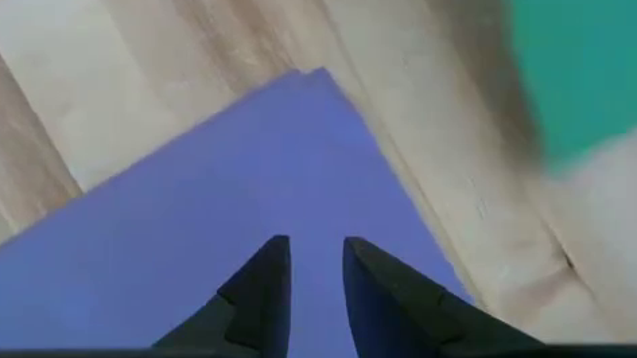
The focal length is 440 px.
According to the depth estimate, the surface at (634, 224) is 225mm from the camera.
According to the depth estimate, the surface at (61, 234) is 175mm from the camera.
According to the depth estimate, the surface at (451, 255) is 206mm from the camera.
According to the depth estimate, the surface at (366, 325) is 89mm from the camera.
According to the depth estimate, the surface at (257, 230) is 190mm from the camera.
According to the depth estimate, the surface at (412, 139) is 208mm from the camera.
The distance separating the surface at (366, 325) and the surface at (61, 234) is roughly 146mm.
